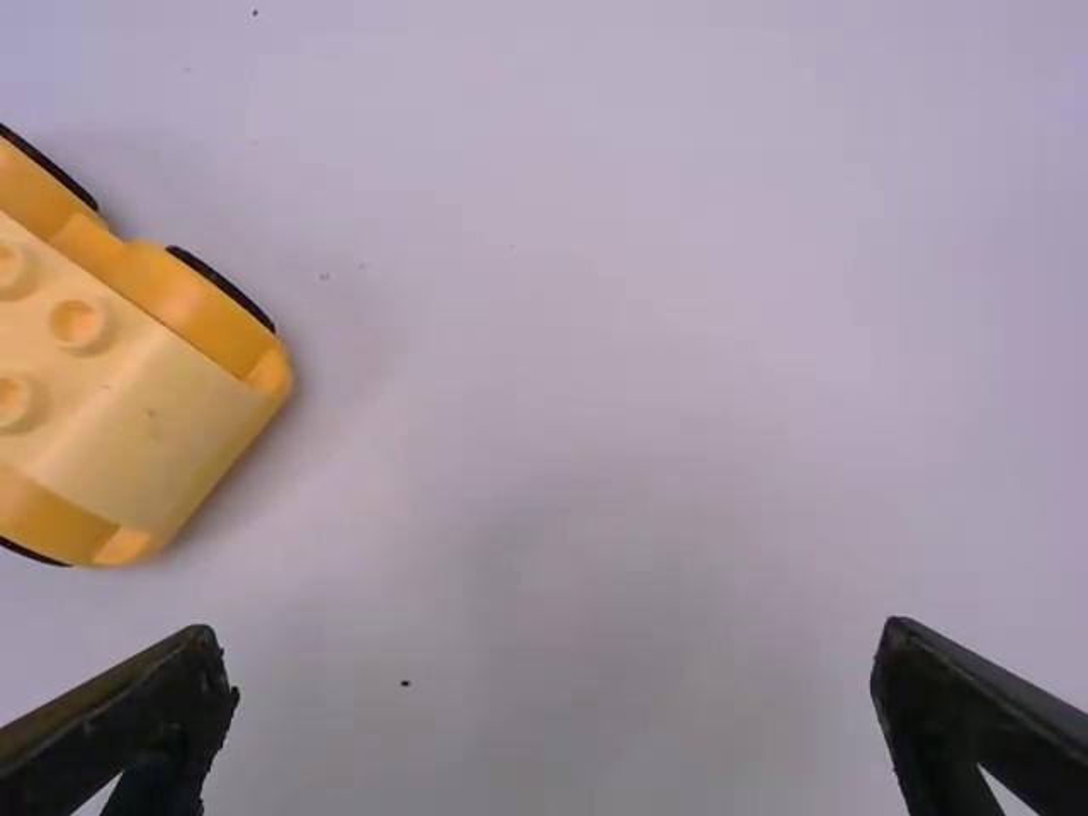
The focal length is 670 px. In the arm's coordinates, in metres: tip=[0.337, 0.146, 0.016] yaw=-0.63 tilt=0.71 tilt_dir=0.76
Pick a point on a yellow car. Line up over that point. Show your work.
Yellow car: at (145, 373)
Where the gripper would land: (513, 632)
Gap right in the picture ≈ -0.069 m
Gap up in the picture ≈ 0.047 m
Picture right, in the arm's axes = (cos(yaw), sin(yaw)) = (cos(-0.63), sin(-0.63)) = (0.808, -0.589)
Picture up, in the arm's axes = (-sin(yaw), cos(yaw)) = (0.589, 0.808)
Move = gap right · picture right + gap up · picture up = -0.069 · (0.808, -0.589) + 0.047 · (0.589, 0.808) = (-0.028, 0.079) m
Target = tip + move = (0.337, 0.146) + (-0.028, 0.079) = (0.309, 0.225) m
Distance to move = √((-0.028)² + 0.079²) = 0.084 m
Lined up already (within 0.02 m)? 0.084 ≥ 0.02, so no
